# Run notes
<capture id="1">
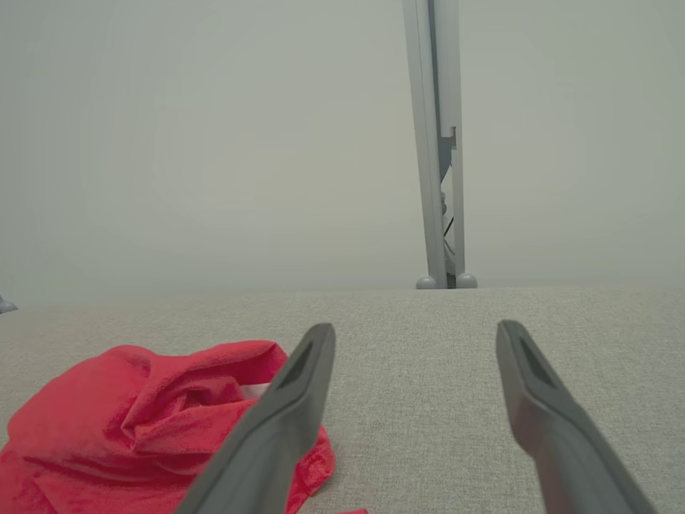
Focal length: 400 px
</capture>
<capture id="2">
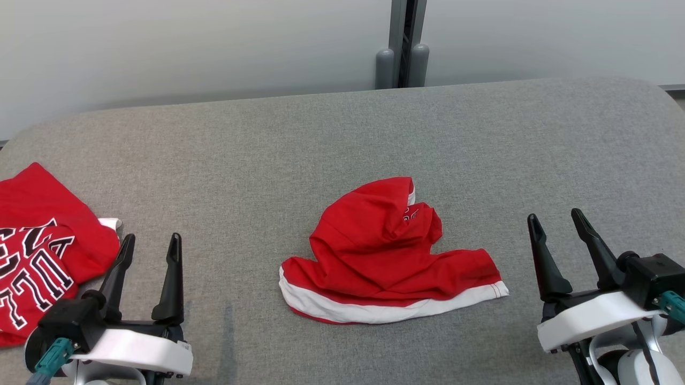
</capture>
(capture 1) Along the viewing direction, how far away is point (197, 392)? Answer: 21.7 cm
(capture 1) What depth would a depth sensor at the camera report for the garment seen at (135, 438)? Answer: 19.6 cm
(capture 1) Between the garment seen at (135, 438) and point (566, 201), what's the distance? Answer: 66.1 cm
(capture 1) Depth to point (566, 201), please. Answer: 63.0 cm
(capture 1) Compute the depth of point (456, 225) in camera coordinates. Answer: 70.5 cm
